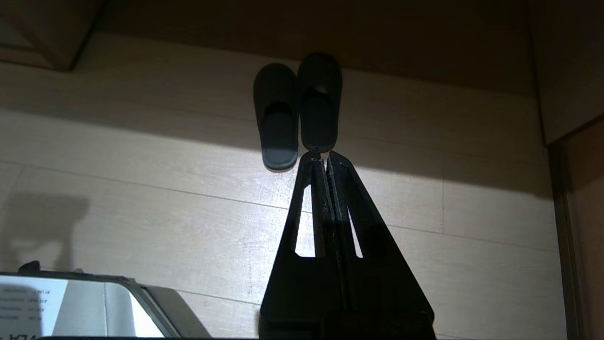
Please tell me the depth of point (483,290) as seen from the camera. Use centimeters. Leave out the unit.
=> 63.2
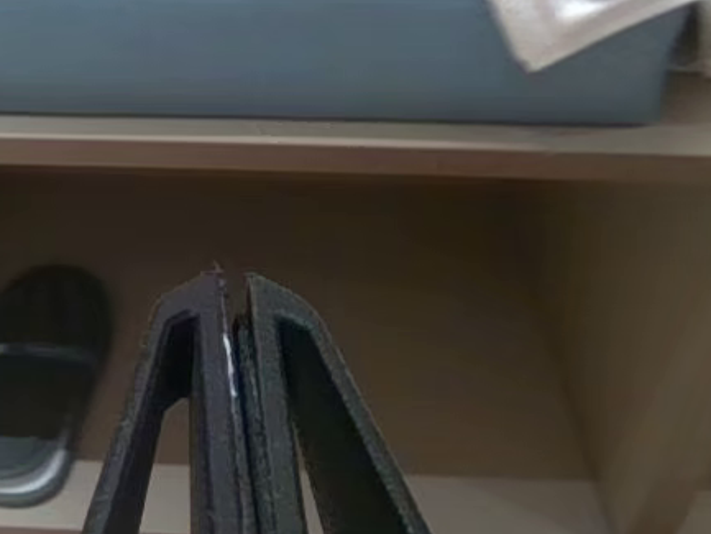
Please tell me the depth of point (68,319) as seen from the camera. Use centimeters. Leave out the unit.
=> 94.9
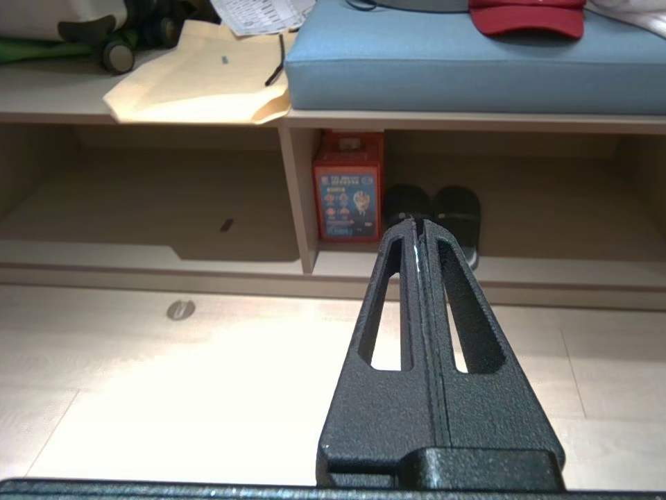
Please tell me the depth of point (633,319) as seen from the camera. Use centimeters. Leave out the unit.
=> 88.5
